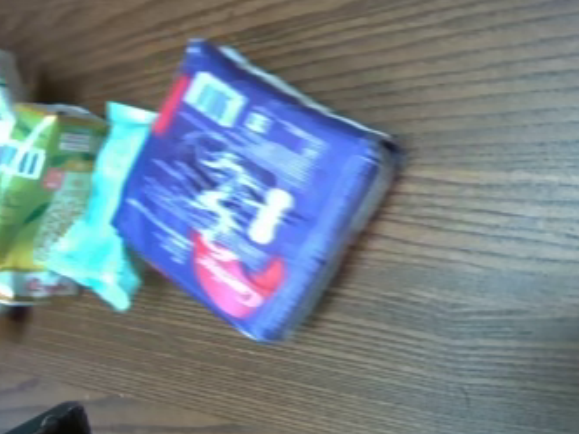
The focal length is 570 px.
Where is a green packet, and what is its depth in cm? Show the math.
Pixel: (40, 187)
Edge pixels: (21, 302), (59, 105)
Span in pixels = √((59 - 21)² + (302 - 105)²) = 201 px
True span ≈ 13.2 cm
Depth = focal length · true span / span in pixels = 570 · 13.2 / 201 = 37.4 cm
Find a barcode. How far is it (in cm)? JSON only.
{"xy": [215, 100], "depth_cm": 30.7}
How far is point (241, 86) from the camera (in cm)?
30.1
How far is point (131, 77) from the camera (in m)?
0.404
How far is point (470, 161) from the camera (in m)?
0.311
